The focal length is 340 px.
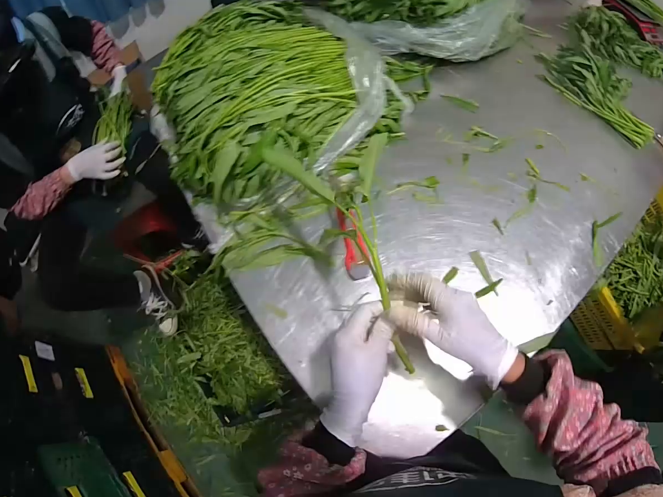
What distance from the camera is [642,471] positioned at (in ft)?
0.57

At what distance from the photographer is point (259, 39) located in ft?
2.01

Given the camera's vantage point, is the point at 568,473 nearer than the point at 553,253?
Yes

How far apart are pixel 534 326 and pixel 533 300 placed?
0.05 m

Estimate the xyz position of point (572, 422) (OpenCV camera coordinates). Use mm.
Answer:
(238, 187, 257)

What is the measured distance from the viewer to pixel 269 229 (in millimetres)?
610

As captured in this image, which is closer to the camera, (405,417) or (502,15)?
(405,417)

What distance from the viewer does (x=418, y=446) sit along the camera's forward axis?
455 mm

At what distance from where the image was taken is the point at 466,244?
57.1 centimetres

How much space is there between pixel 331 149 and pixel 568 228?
1.593ft

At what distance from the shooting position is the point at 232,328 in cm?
112.8

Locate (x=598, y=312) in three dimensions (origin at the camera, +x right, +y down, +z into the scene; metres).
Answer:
(0.772, 0.198, 0.773)

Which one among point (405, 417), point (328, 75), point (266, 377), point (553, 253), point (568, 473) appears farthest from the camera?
point (266, 377)

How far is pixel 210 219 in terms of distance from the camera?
0.63 m

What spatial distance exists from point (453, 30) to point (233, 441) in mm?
1481

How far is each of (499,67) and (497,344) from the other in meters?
0.76

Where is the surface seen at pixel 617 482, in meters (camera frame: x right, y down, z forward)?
(0.255, 0.236, 0.183)

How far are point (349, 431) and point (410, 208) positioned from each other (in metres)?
0.42

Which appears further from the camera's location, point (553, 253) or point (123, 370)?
point (123, 370)

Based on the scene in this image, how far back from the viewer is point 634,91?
1.00 m

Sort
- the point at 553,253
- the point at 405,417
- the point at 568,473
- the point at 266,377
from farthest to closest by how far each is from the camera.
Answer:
the point at 266,377 > the point at 553,253 > the point at 405,417 > the point at 568,473

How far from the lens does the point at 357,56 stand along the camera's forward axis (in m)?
0.56

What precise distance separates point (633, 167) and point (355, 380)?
81.8 cm
